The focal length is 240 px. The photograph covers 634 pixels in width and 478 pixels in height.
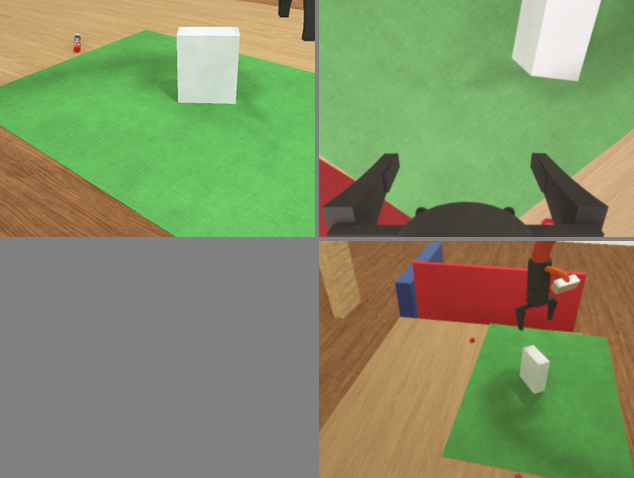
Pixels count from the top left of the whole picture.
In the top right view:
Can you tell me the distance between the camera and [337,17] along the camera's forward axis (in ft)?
0.801

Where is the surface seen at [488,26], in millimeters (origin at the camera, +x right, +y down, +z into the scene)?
(12, -93, 248)

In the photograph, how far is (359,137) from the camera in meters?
0.293

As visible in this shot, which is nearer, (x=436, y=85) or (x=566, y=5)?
(x=566, y=5)

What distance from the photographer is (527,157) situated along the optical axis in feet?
0.988

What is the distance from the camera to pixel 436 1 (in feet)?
0.786

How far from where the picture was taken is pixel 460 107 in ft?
0.913

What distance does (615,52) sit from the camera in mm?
257

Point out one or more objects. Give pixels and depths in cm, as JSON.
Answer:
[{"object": "box", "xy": [557, 25], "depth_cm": 15.5}]

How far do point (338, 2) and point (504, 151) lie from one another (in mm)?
241

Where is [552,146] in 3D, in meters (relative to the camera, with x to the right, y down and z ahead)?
(0.091, 0.034, 0.296)

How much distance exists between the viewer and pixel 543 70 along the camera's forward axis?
165 millimetres

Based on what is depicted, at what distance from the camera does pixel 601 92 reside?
10.70 inches

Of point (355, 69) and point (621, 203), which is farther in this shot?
point (621, 203)

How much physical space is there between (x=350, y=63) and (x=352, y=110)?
0.180 ft

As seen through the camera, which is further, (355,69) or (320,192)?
(320,192)

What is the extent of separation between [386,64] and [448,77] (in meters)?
0.068

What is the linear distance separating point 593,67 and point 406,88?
204mm
